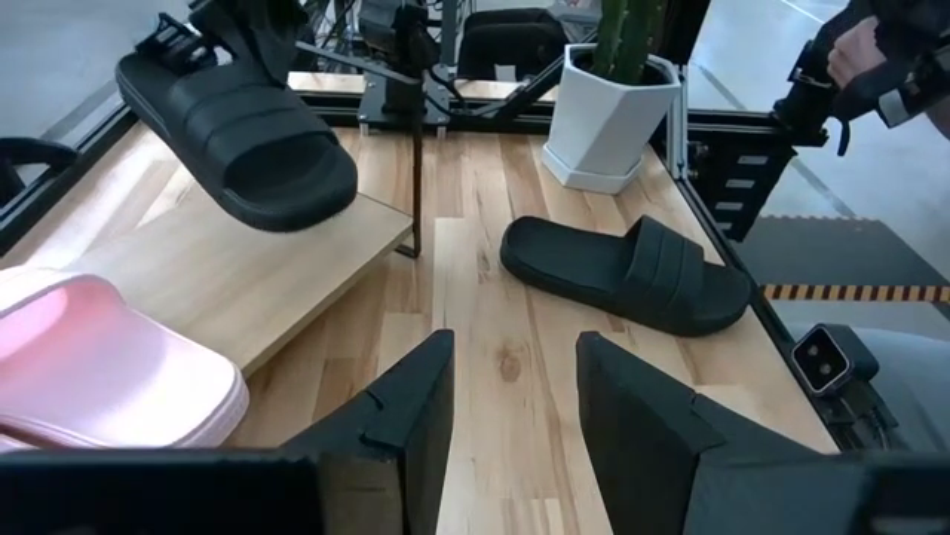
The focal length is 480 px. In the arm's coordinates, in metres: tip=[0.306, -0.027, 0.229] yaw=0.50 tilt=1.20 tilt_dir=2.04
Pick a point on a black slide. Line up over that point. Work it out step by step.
Black slide: at (639, 274)
Spot straight below the gripper: below the picture
Gap right in the picture: about 0.147 m
Gap up in the picture: about 0.255 m
Picture right, in the arm's axes = (cos(yaw), sin(yaw)) = (cos(0.50), sin(0.50)) = (0.878, 0.479)
Picture up, in the arm's axes = (-sin(yaw), cos(yaw)) = (-0.479, 0.878)
Move = gap right * picture right + gap up * picture up = 0.147 * (0.878, 0.479) + 0.255 * (-0.479, 0.878) = (0.007, 0.294) m
New position = tip + move = (0.306, -0.027) + (0.007, 0.294) = (0.313, 0.267) m
Length of the move = sqrt(0.007^2 + 0.294^2) = 0.294 m
Lined up before the move (within 0.02 m)? 0.294 >= 0.02, so no
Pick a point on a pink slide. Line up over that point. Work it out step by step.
Pink slide: at (110, 385)
Spot straight below the gripper: below the picture
Gap right in the picture: about -0.218 m
Gap up in the picture: about 0.097 m
Picture right, in the arm's axes = (cos(yaw), sin(yaw)) = (cos(0.50), sin(0.50)) = (0.878, 0.479)
Picture up, in the arm's axes = (-sin(yaw), cos(yaw)) = (-0.479, 0.878)
Move = gap right * picture right + gap up * picture up = -0.218 * (0.878, 0.479) + 0.097 * (-0.479, 0.878) = (-0.238, -0.019) m
New position = tip + move = (0.306, -0.027) + (-0.238, -0.019) = (0.068, -0.046) m
Length of the move = sqrt((-0.238)^2 + (-0.019)^2) = 0.239 m
Lined up before the move (within 0.02 m)? 0.239 >= 0.02, so no
